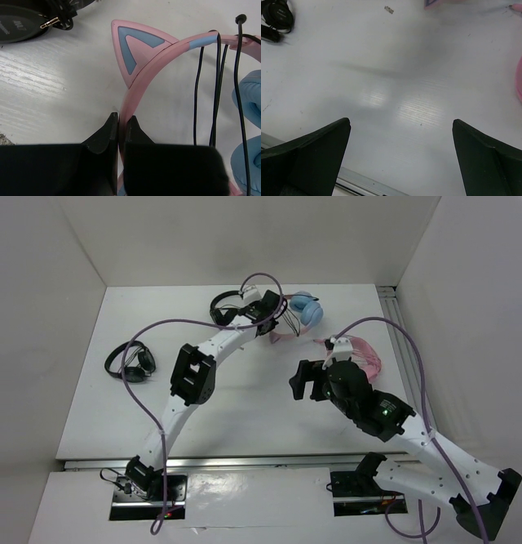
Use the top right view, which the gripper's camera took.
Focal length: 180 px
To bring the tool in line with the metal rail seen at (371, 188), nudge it left.
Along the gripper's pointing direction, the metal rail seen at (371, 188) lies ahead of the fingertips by 14 mm.
